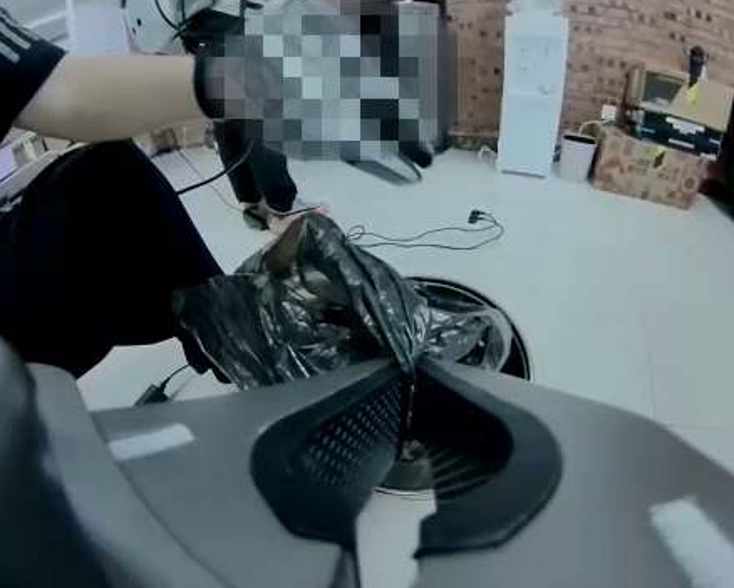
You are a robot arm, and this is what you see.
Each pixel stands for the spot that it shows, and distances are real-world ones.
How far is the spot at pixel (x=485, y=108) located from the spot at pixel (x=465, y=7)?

Roughly 0.694 metres.

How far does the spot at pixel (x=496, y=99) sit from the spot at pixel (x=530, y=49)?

Close to 0.566 metres.

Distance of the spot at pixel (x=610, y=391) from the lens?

0.395 metres or so.

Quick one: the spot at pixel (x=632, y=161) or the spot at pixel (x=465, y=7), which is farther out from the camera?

The more distant is the spot at pixel (x=465, y=7).

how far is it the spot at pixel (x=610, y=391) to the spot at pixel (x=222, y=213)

It comes to 1.779 metres.

